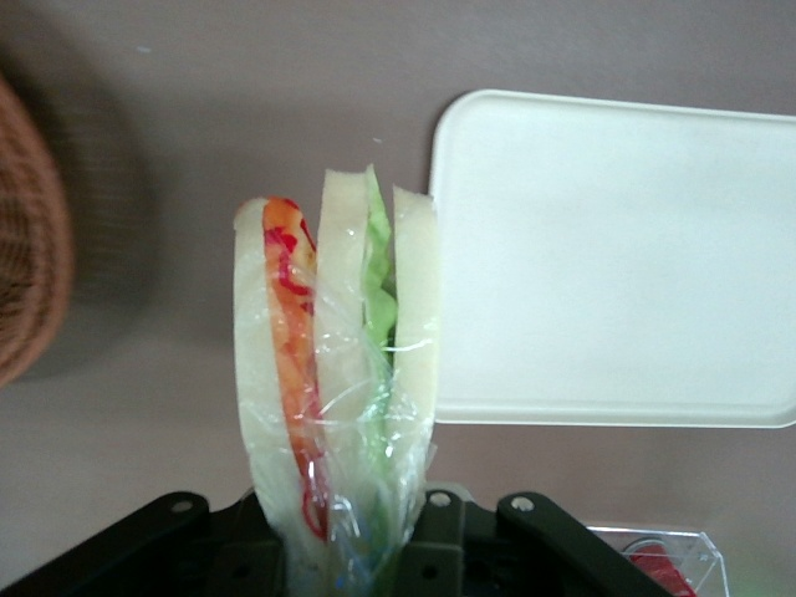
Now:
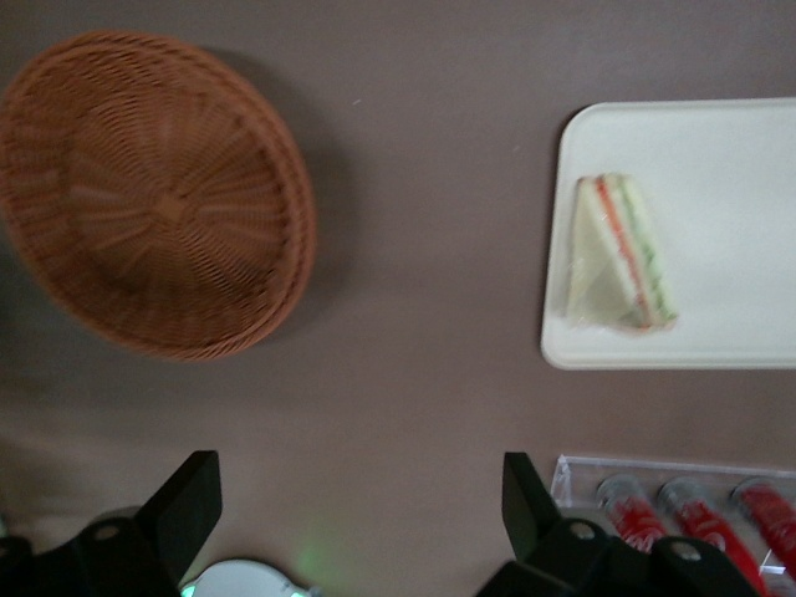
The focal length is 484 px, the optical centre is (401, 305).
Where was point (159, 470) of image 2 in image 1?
out of view
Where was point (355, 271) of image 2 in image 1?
[159, 290]
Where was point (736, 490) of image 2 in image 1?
[626, 552]
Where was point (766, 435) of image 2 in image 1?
[662, 495]
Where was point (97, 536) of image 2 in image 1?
on the gripper
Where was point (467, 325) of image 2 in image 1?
hidden
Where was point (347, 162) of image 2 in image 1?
[136, 137]
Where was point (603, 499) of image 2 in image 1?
hidden
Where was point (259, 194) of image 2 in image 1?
out of view
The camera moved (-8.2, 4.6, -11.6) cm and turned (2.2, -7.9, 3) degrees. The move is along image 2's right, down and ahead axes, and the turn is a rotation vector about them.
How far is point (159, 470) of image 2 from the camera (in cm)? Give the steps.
In image 1: out of view, so can't triangulate
Depth by eye: about 62.5 cm
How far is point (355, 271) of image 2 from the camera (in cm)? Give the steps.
In image 1: (159, 290)
Lens distortion: small
With the camera's turn undone = (159, 290) rotated by (-2.2, 7.9, -3) degrees = (238, 319)
Shift in x = 238 - 355 = -117 px
Pixels from centre = 238 - 401 = -163 px
Depth = (focal length * move right - pixels from centre * move ahead) / shift = (484 * (-8.2) - (-163) * (-11.6)) / (-117) = (-3968.8 - 1890.8) / (-117) = -5859.6 / (-117) = 50.1 cm
